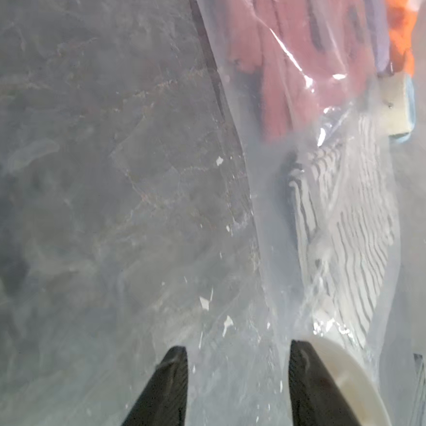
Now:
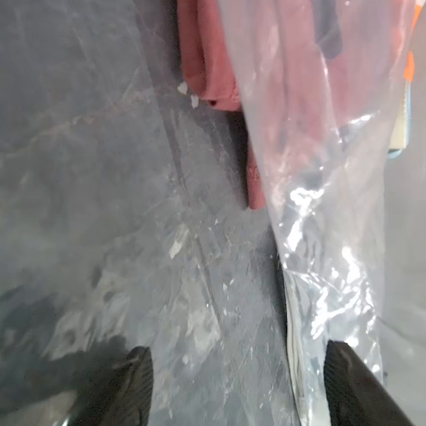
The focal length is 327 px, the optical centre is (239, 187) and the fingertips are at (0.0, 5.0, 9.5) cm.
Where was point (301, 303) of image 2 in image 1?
[307, 220]
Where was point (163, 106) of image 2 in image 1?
[213, 78]
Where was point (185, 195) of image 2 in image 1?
[226, 130]
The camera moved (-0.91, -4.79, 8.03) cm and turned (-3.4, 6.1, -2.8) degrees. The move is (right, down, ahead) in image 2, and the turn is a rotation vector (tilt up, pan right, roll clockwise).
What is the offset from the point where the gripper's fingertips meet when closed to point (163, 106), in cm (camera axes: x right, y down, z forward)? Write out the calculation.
Same point in image 1: (213, 78)
Lens distortion: small, but non-square pixels can throw off triangulation
Depth by eye: about 10.8 cm
Right of the camera: about -2.5 cm
Down from the camera: about -2.5 cm
From the fingertips = (right, down, depth) - fingertips = (-2.5, -2.5, 10.8) - (0.0, 5.0, 9.5) = (-2.5, -7.5, 1.3) cm
Between the fingers? no
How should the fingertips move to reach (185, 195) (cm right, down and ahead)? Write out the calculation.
Same point in image 1: (226, 130)
Lens distortion: small
Corrected for the turn = (226, 130) rotated by (3.4, -6.1, 2.8) degrees = (194, 108)
Shift in y = 108 - 195 = -87 px
Pixels from centre = 108 - 187 = -79 px
Depth = (focal length * move down - pixels from centre * move ahead) / shift = (327 * (-4.79) - (-79) * 8.03) / (-87) = (-1566.33 - (-634.37)) / (-87) = -931.96 / (-87) = 10.7 cm
Right of the camera = (x - centre x) * depth / focal length = (185 - 239) * 10.7 / 327 = -1.8 cm
Down from the camera = (y - centre y) * depth / focal length = (195 - 187) * 10.7 / 327 = 0.3 cm
From the fingertips = (right, down, depth) - fingertips = (-1.8, 0.3, 10.7) - (0.0, 5.0, 9.5) = (-1.8, -4.7, 1.2) cm
Between the fingers? no
